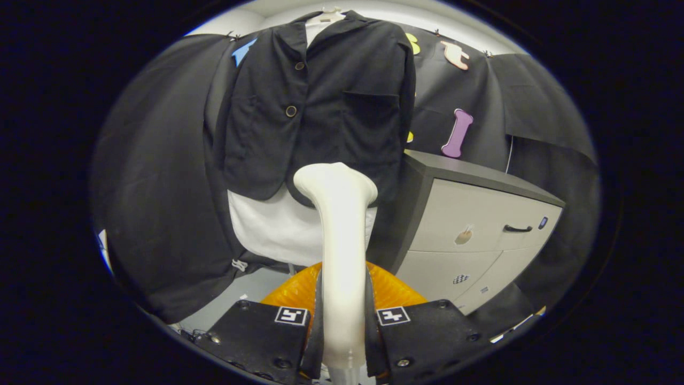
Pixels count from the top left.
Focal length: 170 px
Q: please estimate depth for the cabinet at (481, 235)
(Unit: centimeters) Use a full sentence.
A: Measured from the camera, the cabinet at (481, 235) is 26.1 cm away.
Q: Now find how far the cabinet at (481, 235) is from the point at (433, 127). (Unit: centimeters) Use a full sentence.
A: A string stretched from the point at (433, 127) to the cabinet at (481, 235) would measure 68.0 cm.
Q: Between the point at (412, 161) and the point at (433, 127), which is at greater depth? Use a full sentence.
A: Measured from the camera, the farther of the point at (412, 161) and the point at (433, 127) is the point at (433, 127).
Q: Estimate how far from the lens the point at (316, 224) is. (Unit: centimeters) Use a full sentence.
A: The point at (316, 224) sits 35.4 cm from the camera.
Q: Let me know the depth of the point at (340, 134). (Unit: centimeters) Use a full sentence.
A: The camera sees the point at (340, 134) at a depth of 29.5 cm.
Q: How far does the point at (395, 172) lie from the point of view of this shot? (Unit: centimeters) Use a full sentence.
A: The distance between the lens and the point at (395, 172) is 32.9 cm.
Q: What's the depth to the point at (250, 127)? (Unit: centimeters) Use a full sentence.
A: Relative to the camera, the point at (250, 127) sits at a depth of 28.4 cm.
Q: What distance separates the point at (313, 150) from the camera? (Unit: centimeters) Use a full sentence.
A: The point at (313, 150) lies at roughly 30.8 cm from the camera.
